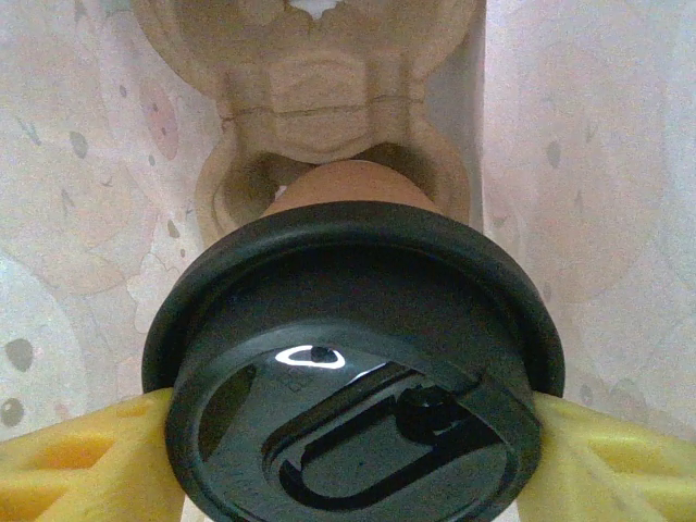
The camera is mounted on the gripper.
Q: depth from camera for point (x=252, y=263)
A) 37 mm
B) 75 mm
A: B)
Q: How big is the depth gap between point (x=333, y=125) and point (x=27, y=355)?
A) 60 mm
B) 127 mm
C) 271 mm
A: A)
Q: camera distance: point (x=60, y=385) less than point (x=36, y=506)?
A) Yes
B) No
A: B)
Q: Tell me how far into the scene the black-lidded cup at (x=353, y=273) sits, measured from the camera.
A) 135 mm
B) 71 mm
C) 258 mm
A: B)
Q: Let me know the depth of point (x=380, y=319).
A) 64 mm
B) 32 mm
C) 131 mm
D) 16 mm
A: A)
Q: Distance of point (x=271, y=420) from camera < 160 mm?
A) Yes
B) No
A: A)
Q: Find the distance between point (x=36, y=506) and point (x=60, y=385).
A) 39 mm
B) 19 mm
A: A)
